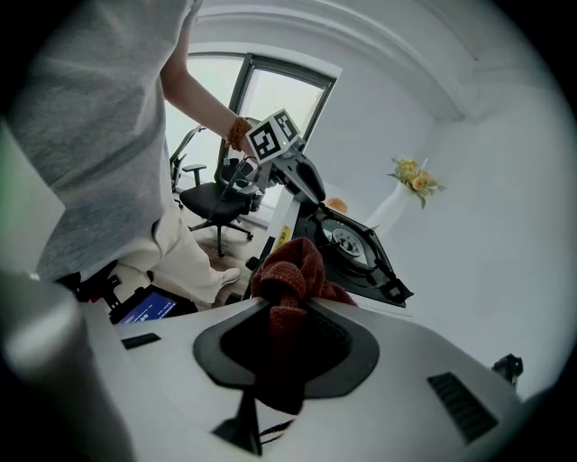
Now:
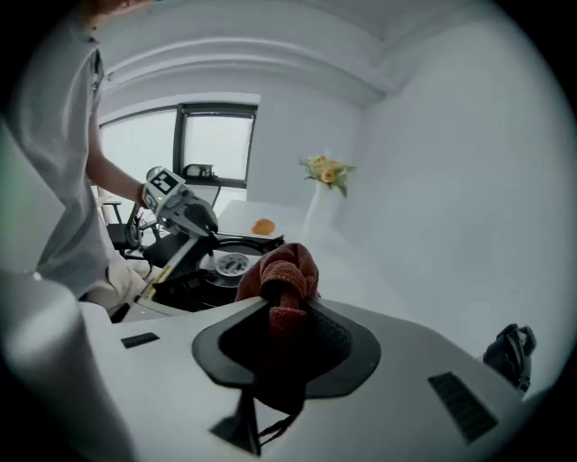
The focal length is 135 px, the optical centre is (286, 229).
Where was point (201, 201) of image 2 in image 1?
[308, 162]
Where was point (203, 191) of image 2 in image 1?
hidden
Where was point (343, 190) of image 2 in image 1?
[423, 202]
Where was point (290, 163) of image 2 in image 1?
[352, 148]
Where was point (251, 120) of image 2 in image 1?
[321, 90]
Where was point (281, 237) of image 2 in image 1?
[374, 228]
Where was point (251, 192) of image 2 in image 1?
hidden
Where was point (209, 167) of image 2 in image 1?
hidden
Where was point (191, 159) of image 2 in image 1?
[249, 112]
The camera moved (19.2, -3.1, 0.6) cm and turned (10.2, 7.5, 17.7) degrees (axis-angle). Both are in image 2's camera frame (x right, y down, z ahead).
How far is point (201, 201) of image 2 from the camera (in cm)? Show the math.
Match in image 1: (308, 162)
Lens distortion: too large to triangulate
Depth: about 30.9 cm
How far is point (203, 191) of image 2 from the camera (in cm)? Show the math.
Match in image 1: hidden, so can't triangulate
Depth: about 125.9 cm
